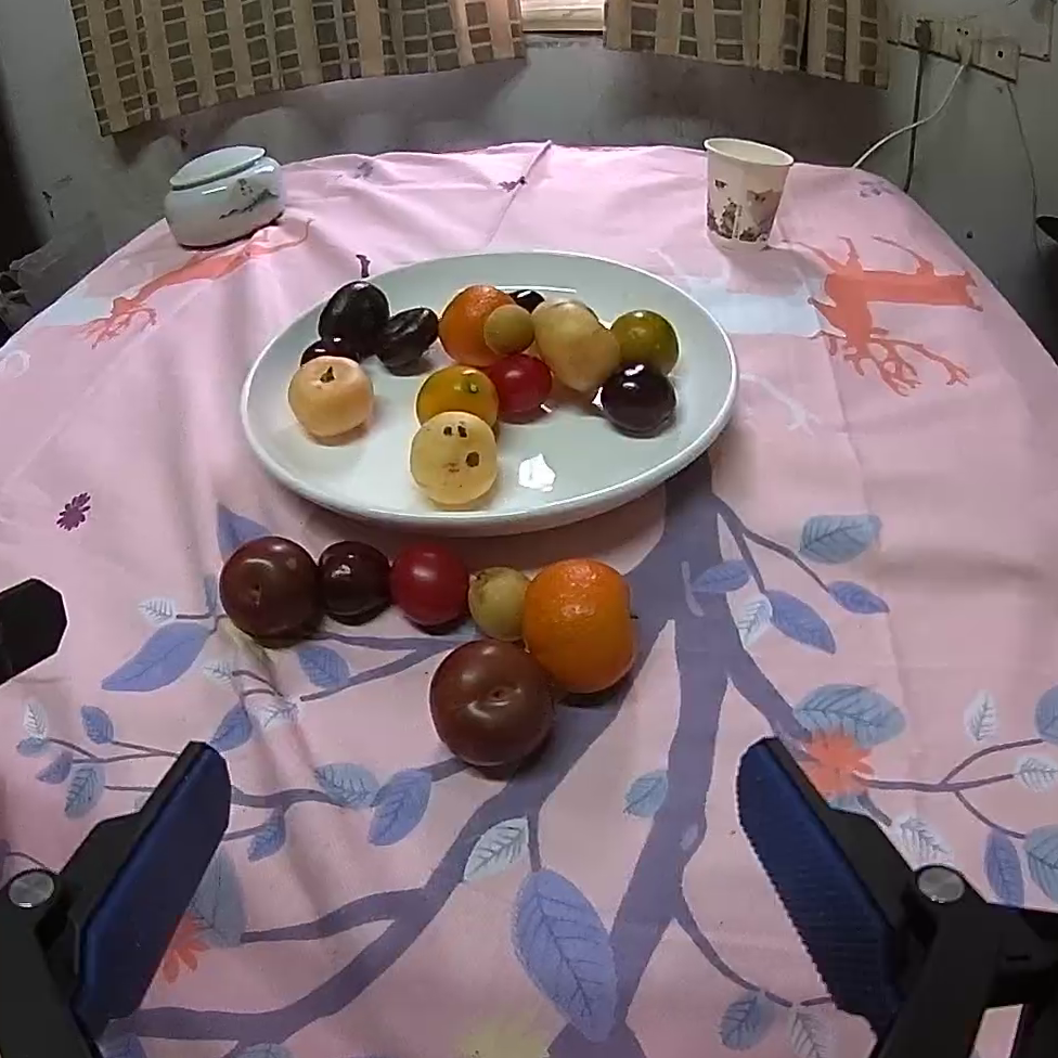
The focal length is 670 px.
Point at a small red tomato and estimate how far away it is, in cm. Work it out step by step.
Position in the image: (427, 578)
Edge pixels: (429, 544), (429, 627)
Size in the image = 627 - 544 = 83 px
True size ≈ 3.1 cm
Depth = focal length × true size / size in the image = 670 × 3.1 / 83 = 25.0 cm
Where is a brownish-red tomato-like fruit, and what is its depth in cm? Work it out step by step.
Position in the image: (493, 706)
Edge pixels: (491, 640), (491, 765)
Size in the image = 765 - 640 = 125 px
True size ≈ 3.9 cm
Depth = focal length × true size / size in the image = 670 × 3.9 / 125 = 20.9 cm
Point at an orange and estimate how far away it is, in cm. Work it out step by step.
Position in the image: (578, 627)
Edge pixels: (578, 558), (578, 693)
Size in the image = 693 - 558 = 135 px
True size ≈ 4.4 cm
Depth = focal length × true size / size in the image = 670 × 4.4 / 135 = 21.8 cm
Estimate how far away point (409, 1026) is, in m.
0.156
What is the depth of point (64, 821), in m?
0.207
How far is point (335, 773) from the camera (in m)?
0.219
